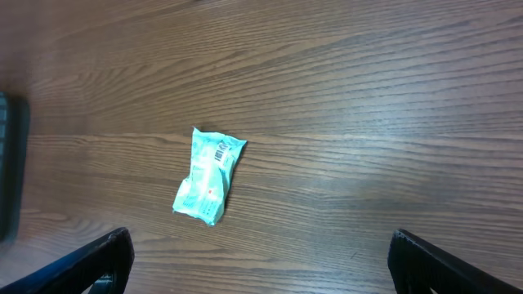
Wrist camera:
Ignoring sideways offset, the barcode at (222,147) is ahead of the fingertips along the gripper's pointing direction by 10 in.
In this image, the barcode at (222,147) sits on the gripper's left.
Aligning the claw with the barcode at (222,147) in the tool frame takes 2 in left and 3 in down.
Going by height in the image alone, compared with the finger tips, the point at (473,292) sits lower.
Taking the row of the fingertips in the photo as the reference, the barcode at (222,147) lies above it.
